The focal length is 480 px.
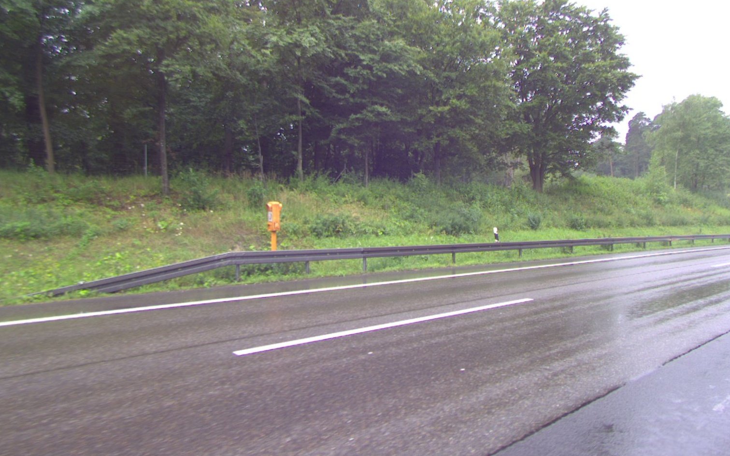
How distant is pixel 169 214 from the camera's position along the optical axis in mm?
15259

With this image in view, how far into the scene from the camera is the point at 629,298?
9197 mm

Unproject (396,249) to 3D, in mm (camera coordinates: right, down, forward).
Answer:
(995, 643, 15103)

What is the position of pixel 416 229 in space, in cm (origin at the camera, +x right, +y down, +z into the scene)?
(212, 6, 1984)

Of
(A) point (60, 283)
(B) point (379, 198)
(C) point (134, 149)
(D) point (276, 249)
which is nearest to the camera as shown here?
(A) point (60, 283)

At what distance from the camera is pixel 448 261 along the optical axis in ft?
55.1

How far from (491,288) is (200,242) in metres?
8.37

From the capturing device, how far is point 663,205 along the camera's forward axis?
4140cm

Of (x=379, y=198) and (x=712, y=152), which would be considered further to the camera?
(x=712, y=152)

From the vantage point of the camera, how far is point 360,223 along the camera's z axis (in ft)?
59.7

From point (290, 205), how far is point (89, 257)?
7.97m

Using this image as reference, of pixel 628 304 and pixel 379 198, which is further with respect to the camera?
pixel 379 198

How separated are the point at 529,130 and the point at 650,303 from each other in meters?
27.0

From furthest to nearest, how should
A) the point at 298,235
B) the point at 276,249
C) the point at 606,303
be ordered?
1. the point at 298,235
2. the point at 276,249
3. the point at 606,303

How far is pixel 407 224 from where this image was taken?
19532 millimetres

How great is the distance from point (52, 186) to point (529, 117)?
29.8 m

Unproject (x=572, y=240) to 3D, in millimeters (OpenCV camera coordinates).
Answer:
(9362, 528, 21499)

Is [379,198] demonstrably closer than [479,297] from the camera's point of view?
No

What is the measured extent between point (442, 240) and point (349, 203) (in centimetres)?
425

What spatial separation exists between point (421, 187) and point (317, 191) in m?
5.96

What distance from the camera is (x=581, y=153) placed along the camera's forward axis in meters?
33.5

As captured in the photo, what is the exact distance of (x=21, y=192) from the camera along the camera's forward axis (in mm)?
13483

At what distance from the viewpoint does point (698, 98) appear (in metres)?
52.5
